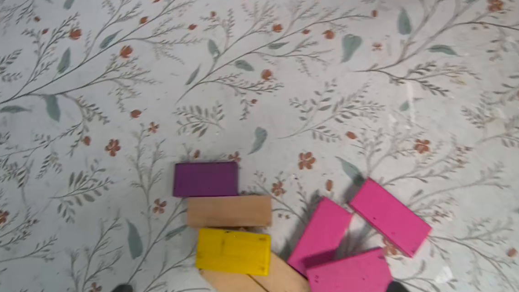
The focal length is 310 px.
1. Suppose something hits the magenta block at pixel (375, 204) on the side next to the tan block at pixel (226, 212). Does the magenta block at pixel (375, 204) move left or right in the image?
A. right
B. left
A. right
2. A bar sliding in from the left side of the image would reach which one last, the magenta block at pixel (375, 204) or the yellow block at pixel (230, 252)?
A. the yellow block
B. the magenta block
B. the magenta block
